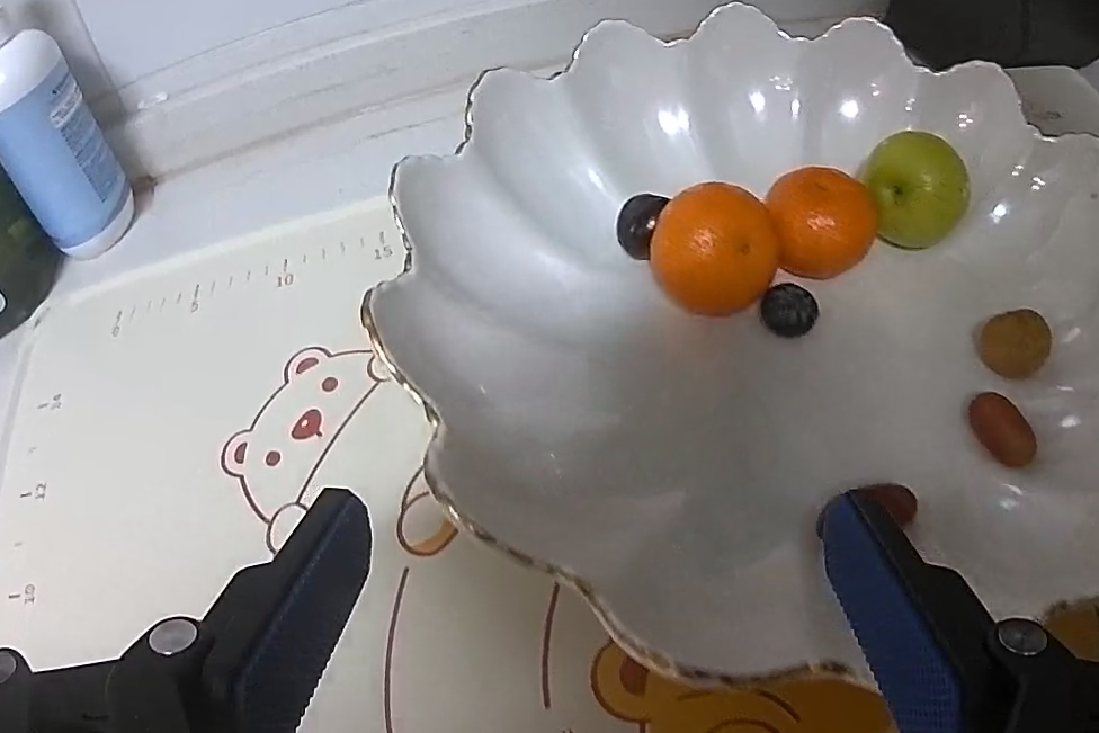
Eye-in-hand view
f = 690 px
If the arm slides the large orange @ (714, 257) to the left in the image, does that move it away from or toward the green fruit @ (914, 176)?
away from
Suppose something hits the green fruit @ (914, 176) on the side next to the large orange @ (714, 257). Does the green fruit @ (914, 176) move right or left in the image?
right
